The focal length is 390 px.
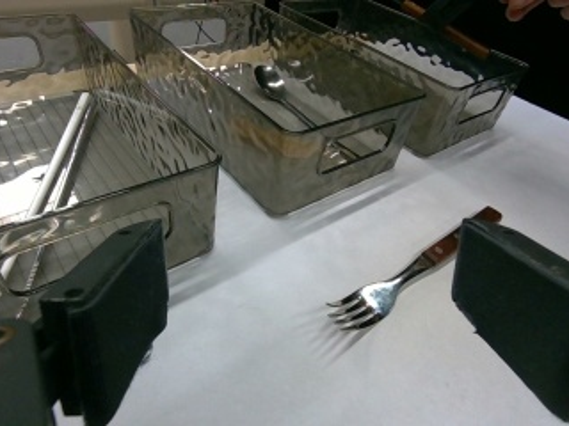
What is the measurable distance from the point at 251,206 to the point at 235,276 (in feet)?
0.227

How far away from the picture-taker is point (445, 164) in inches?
15.45

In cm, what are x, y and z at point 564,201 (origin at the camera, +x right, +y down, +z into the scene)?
(27.1, -1.1, 37.4)

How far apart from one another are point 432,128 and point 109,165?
29.6 centimetres

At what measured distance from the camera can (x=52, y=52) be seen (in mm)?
354

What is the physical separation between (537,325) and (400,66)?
0.344 meters

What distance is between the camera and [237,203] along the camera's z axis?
11.97 inches

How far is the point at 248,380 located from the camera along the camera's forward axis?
0.202m

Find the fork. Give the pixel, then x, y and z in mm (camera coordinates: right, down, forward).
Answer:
(402, 281), at (81, 47, 266)

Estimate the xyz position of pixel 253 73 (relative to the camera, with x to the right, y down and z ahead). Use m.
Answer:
(-0.039, -0.176, 0.486)

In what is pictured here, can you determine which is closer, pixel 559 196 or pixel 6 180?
pixel 6 180

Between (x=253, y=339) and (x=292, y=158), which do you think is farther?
(x=292, y=158)

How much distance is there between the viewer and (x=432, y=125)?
0.372 metres

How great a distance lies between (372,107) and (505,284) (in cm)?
31.4

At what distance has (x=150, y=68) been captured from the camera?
380 mm

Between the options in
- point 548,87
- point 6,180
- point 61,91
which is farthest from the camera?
point 548,87

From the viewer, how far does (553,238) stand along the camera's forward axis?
0.329m

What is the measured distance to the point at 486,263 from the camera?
0.085 metres
